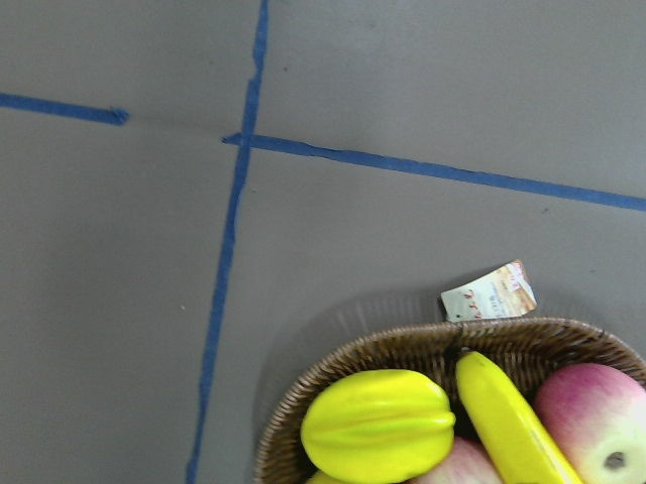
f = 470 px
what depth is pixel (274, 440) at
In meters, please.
roughly 0.319 meters
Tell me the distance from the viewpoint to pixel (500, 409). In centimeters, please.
roughly 30.6 centimeters
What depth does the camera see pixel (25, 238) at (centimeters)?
roughly 34.3 centimeters
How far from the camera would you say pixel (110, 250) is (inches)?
roughly 13.7 inches
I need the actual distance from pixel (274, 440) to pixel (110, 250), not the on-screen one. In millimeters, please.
roughly 182 millimeters
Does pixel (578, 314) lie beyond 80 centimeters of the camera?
no
